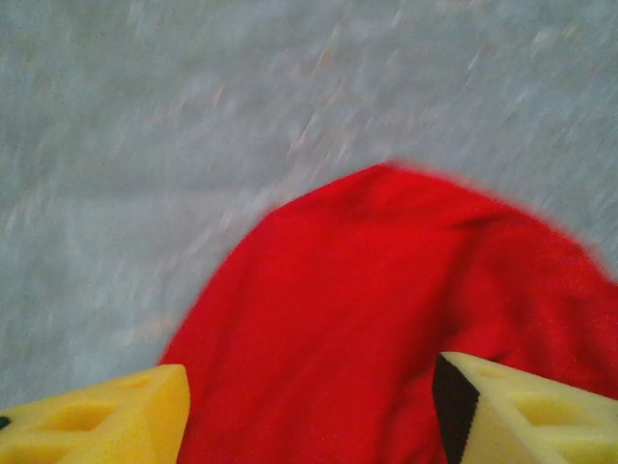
If I'm looking through this camera, how far away is the red cloth at [385, 308] in centimetres? A rough figure will do. Tell me briefly. -> Roughly 22 centimeters.
Depth of the point at [225, 48] from the viewer in centimetres? A rough figure will do. Tell me briefly. -> Looks like 22 centimeters.
Give the depth of the point at [70, 232] relative to the camera. I need it in centimetres. A rough figure will do. Tell me briefly. -> Depth: 20 centimeters.
I want to know how far the point at [89, 112] is from the camera. I need it in centimetres. A rough figure will do. Tell me briefly. -> Approximately 21 centimeters.
depth of the point at [284, 383]
I need it in centimetres. A rough figure will do. Answer in a sentence. -> It's roughly 20 centimeters from the lens.
